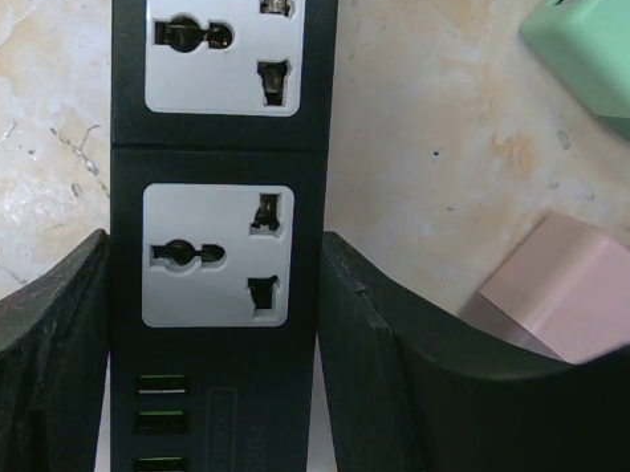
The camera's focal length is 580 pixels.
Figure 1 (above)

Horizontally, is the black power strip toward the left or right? left
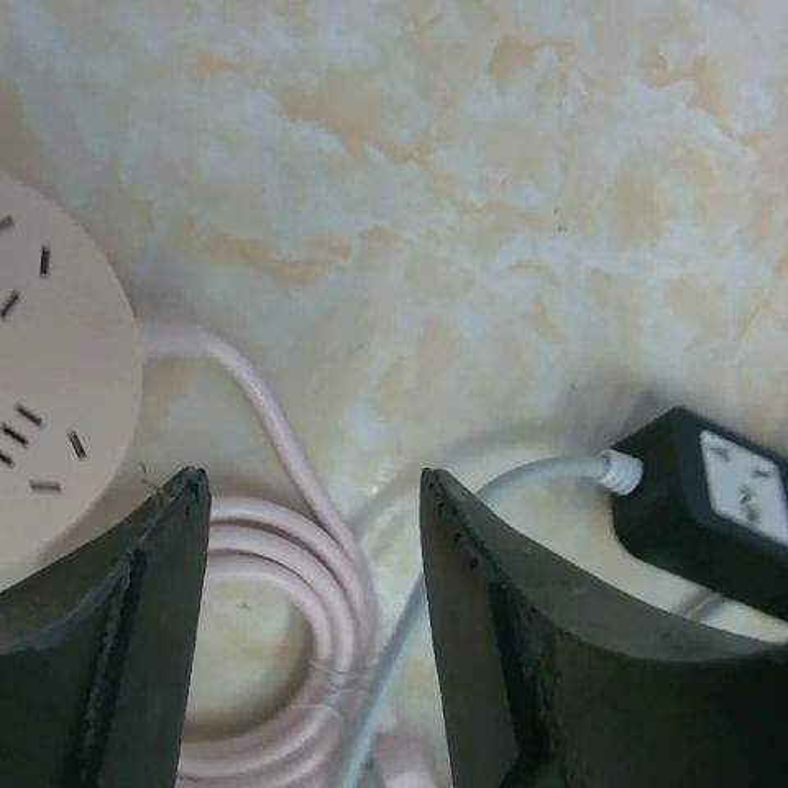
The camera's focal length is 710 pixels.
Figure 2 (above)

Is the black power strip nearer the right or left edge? right
